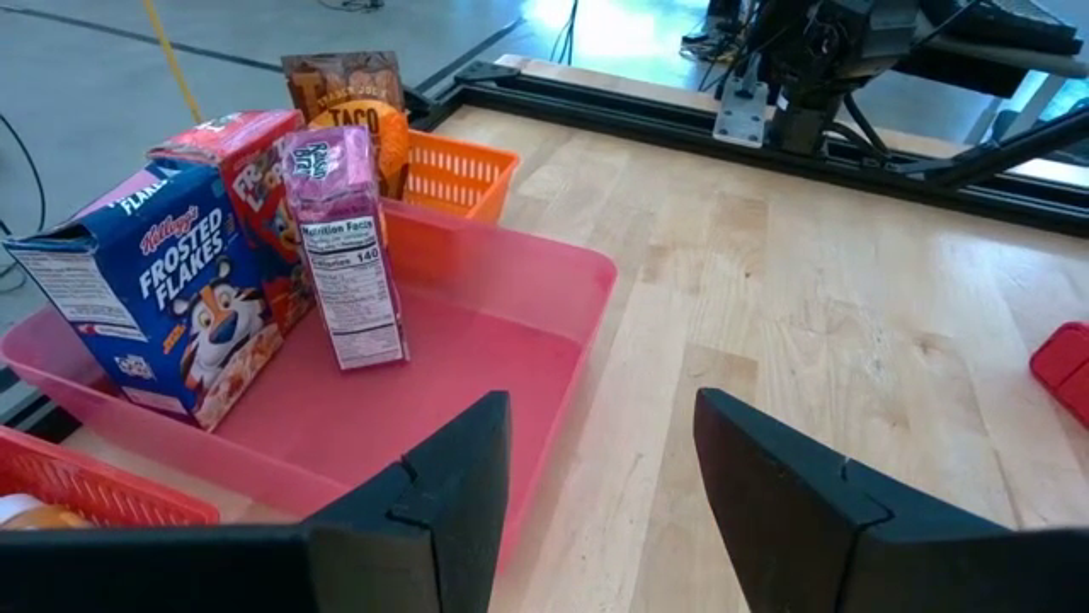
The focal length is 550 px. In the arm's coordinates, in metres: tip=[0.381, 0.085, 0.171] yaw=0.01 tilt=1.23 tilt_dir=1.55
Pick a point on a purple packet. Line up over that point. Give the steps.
Purple packet: at (330, 179)
Going straight down, the gripper lands: below the picture
Gap right in the picture ≈ -0.108 m
Gap up in the picture ≈ 0.163 m
Picture right, in the arm's axes = (cos(yaw), sin(yaw)) = (cos(0.01), sin(0.01)) = (1.000, 0.010)
Picture up, in the arm's axes = (-sin(yaw), cos(yaw)) = (-0.010, 1.000)
Move = gap right * picture right + gap up * picture up = -0.108 * (1.000, 0.010) + 0.163 * (-0.010, 1.000) = (-0.110, 0.162) m
Target = tip + move = (0.381, 0.085) + (-0.110, 0.162) = (0.271, 0.247) m
Distance to move = sqrt((-0.110)^2 + 0.162^2) = 0.196 m
Lined up to begin with (within 0.02 m)? 0.196 >= 0.02, so no
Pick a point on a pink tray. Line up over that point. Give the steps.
Pink tray: at (324, 423)
Going straight down, the gripper lands: below the picture
Gap right in the picture ≈ -0.122 m
Gap up in the picture ≈ 0.122 m
Picture right, in the arm's axes = (cos(yaw), sin(yaw)) = (cos(0.01), sin(0.01)) = (1.000, 0.010)
Picture up, in the arm's axes = (-sin(yaw), cos(yaw)) = (-0.010, 1.000)
Move = gap right * picture right + gap up * picture up = -0.122 * (1.000, 0.010) + 0.122 * (-0.010, 1.000) = (-0.123, 0.121) m
Target = tip + move = (0.381, 0.085) + (-0.123, 0.121) = (0.258, 0.206) m
Distance to move = sqrt((-0.123)^2 + 0.121^2) = 0.173 m
Lined up to begin with (within 0.02 m)? 0.173 >= 0.02, so no
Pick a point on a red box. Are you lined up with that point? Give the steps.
Red box: at (232, 142)
Going straight down, the gripper lands: below the picture
Gap right in the picture ≈ -0.167 m
Gap up in the picture ≈ 0.195 m
Picture right, in the arm's axes = (cos(yaw), sin(yaw)) = (cos(0.01), sin(0.01)) = (1.000, 0.010)
Picture up, in the arm's axes = (-sin(yaw), cos(yaw)) = (-0.010, 1.000)
Move = gap right * picture right + gap up * picture up = -0.167 * (1.000, 0.010) + 0.195 * (-0.010, 1.000) = (-0.169, 0.193) m
Target = tip + move = (0.381, 0.085) + (-0.169, 0.193) = (0.212, 0.278) m
Distance to move = sqrt((-0.169)^2 + 0.193^2) = 0.257 m
Lined up (within 0.02 m)? 0.257 >= 0.02, so no
